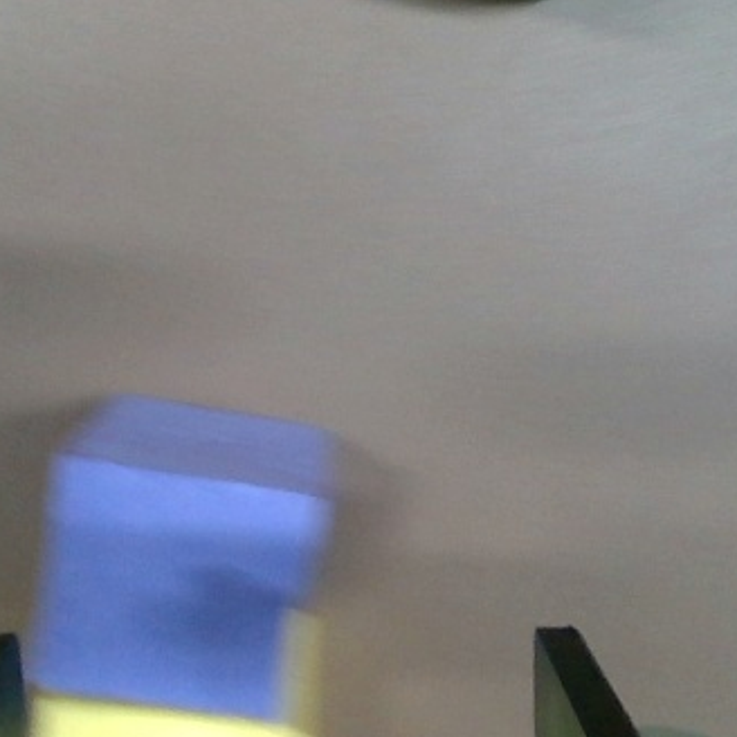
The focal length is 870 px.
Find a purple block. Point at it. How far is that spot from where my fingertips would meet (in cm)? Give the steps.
Where the fingertips would meet: at (283, 641), depth ≈ 16.4 cm
Purple block: at (187, 533), depth ≈ 18.7 cm
Ahead = object depth − fingertip depth = 18.7 − 16.4 = 2.3 cm
Right of the fingertips ≈ -2.2 cm
Down from the fingertips ≈ -1.5 cm
Total distance = √(ahead² + right² + down²) = √(2.3² + (-2.2)² + (-1.5)²) = 3.5 cm
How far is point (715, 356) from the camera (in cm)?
25.7
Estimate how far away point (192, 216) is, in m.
0.25
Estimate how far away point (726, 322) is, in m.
0.26
